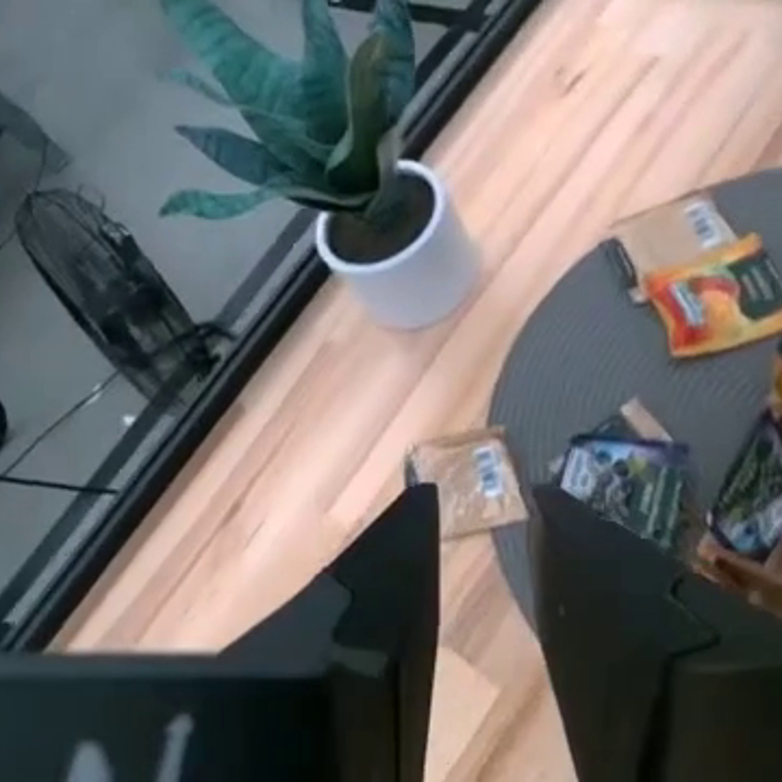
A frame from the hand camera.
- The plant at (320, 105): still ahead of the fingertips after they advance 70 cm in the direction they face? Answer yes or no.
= no
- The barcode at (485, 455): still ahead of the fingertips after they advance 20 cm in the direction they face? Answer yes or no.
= yes
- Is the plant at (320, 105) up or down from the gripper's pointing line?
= up
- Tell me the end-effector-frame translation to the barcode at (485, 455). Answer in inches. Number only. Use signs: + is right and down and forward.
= +1.1, +4.9, +11.6
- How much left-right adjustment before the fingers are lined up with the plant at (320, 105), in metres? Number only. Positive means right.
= -0.068
